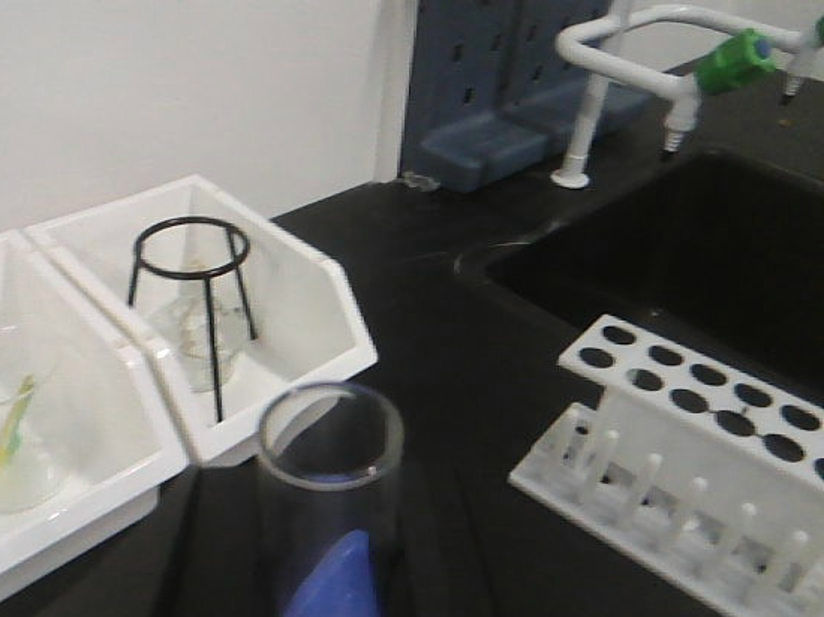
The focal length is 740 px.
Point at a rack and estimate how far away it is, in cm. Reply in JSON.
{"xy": [689, 435], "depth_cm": 45.2}
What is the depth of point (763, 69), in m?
0.60
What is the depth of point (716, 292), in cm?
104.4
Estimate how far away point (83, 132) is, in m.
0.62
